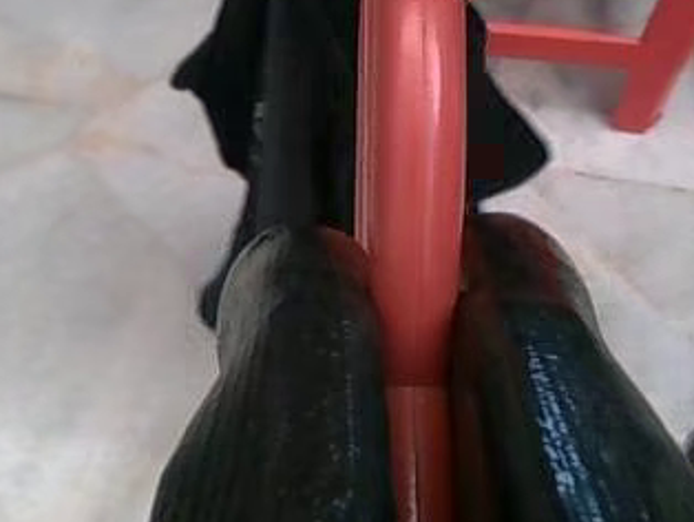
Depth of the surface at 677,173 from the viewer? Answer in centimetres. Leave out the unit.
93.3
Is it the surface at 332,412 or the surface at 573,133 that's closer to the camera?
surface at 332,412
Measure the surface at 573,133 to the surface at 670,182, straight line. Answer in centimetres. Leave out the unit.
11.0
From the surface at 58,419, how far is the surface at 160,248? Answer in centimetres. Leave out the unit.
17.7
